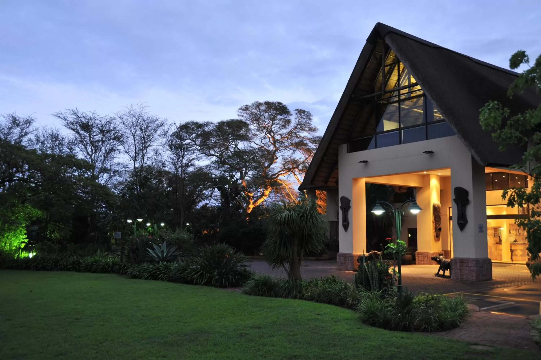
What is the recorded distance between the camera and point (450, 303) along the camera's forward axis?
9164mm

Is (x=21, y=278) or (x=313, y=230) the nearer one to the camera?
(x=313, y=230)

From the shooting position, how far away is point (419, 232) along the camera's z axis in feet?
73.9

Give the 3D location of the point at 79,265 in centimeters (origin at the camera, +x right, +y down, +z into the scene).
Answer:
(-859, 387, 2097)

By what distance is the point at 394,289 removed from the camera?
10.2m

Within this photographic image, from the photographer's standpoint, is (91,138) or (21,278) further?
(91,138)

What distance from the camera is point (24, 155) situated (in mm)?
22078

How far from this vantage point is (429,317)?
26.5 feet

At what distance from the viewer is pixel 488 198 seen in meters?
22.4

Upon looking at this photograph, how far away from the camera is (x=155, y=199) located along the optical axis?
103 feet

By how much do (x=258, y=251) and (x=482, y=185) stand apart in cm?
1988

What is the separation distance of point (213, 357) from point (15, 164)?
20077 millimetres

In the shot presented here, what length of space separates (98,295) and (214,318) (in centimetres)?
492

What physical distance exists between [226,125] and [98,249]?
1605 centimetres

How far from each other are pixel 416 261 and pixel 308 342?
56.3 ft

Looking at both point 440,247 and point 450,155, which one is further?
point 440,247

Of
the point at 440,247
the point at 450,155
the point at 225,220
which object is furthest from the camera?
the point at 225,220

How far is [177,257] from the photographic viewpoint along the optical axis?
60.8ft

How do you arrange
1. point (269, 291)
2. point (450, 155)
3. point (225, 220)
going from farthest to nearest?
point (225, 220) → point (450, 155) → point (269, 291)

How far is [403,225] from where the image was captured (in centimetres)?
2748

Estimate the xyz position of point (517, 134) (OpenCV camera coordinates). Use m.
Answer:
(3.25, -0.60, 6.14)

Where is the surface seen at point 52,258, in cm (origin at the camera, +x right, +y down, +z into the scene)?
(-1020, 365, 2184)

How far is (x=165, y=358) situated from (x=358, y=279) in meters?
5.84
